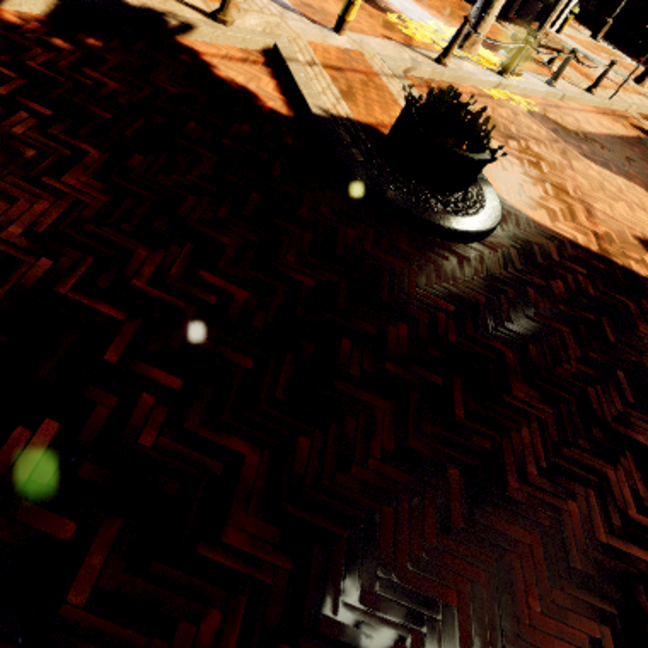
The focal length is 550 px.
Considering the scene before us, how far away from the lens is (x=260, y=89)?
5.70m

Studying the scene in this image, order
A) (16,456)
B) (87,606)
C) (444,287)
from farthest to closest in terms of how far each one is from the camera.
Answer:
(444,287) → (16,456) → (87,606)

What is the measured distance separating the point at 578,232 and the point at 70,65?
603 cm

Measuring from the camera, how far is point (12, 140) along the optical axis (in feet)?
11.5

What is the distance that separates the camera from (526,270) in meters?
5.59

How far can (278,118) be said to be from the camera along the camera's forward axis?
5432 mm

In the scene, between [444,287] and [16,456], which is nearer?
[16,456]

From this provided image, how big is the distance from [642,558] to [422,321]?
194 cm

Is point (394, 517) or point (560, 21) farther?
point (560, 21)

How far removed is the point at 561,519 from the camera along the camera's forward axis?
3597mm

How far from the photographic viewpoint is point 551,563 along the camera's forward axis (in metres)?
3.34

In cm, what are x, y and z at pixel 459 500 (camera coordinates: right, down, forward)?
(75, 97, 332)

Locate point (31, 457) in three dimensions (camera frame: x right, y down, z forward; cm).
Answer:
(-127, 56, 237)

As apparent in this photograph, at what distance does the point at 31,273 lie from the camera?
292cm

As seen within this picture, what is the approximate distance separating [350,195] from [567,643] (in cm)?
356

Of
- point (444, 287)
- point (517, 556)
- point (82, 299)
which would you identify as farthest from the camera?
point (444, 287)

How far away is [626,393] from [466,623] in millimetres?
2882

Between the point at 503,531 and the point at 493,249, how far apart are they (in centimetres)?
303

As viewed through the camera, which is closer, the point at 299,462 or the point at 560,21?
the point at 299,462

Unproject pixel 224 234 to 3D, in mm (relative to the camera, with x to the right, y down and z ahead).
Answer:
(-732, -665, 3869)

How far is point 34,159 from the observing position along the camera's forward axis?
3.48 m

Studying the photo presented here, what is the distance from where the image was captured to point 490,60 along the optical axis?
35.7 ft

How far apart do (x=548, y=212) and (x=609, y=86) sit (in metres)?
11.2
